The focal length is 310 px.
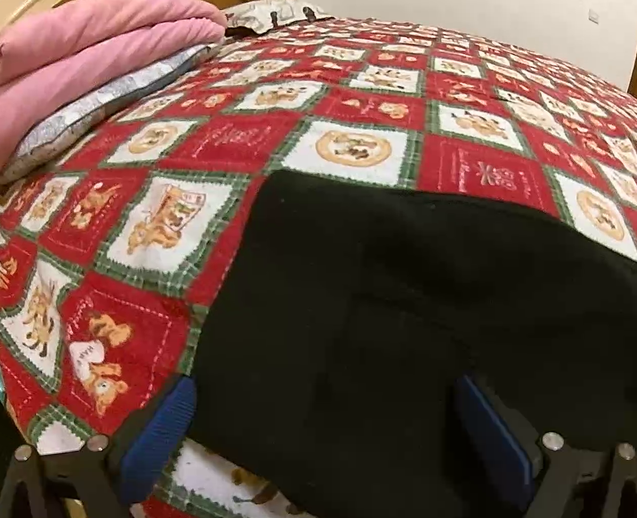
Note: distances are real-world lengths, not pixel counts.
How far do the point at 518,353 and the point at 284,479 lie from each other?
9.4cm

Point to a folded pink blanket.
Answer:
(78,62)

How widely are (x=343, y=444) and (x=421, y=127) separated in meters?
0.238

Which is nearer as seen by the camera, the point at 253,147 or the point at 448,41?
the point at 253,147

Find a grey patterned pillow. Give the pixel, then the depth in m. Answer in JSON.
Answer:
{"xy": [114, 97], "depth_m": 0.347}

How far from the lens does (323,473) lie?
7.6 cm

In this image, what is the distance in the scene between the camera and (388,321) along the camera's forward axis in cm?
10.3

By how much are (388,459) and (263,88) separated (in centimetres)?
36.0

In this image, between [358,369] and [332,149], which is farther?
[332,149]

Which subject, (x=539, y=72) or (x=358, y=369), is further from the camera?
(x=539, y=72)

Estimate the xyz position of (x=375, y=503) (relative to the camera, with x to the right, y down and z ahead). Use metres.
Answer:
(0.017, 0.072, 0.071)

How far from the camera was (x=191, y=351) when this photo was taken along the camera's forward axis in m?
0.130

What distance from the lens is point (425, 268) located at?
110mm

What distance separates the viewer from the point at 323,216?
12.2cm

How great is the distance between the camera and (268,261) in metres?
0.121

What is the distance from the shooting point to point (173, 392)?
0.284ft

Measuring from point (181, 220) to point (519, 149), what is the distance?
267 millimetres

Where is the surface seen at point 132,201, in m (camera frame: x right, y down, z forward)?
(-0.138, -0.046, 0.200)

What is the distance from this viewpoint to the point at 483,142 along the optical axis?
218 mm

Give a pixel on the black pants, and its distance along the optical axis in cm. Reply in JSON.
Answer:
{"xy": [434, 306], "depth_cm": 10.6}
